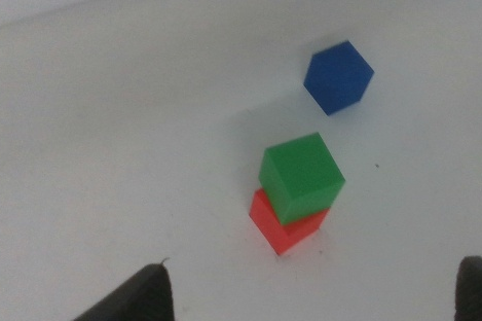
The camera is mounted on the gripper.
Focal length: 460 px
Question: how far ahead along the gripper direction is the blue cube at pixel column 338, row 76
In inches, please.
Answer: 16.4

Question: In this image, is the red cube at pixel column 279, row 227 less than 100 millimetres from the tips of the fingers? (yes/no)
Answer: no

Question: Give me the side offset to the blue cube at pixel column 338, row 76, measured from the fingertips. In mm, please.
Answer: right by 42

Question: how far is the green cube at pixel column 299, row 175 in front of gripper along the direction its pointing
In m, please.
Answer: 0.246

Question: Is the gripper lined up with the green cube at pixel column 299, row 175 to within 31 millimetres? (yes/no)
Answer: no

